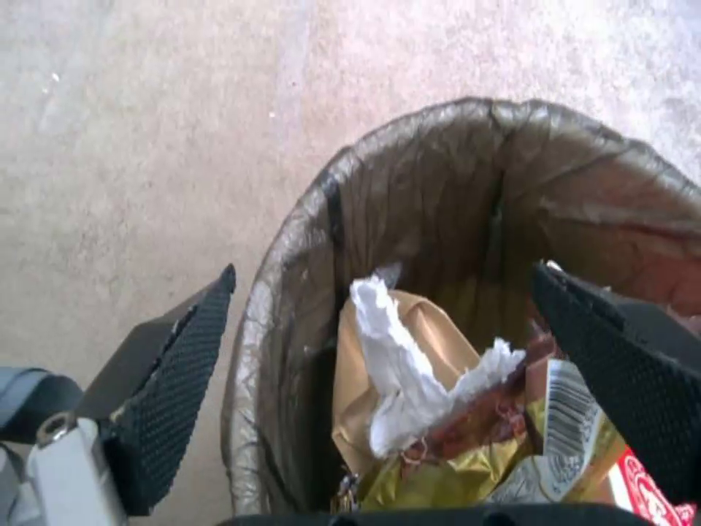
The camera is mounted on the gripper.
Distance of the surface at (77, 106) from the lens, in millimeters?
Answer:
Looks like 586 mm.
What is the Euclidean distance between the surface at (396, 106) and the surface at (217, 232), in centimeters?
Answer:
About 31.8 cm.
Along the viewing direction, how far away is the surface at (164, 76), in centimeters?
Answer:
61.2 cm from the camera.
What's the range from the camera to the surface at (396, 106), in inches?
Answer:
I'd estimate 23.0 in.
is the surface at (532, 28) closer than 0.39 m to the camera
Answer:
Nope.
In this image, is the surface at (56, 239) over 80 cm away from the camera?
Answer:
Nope.
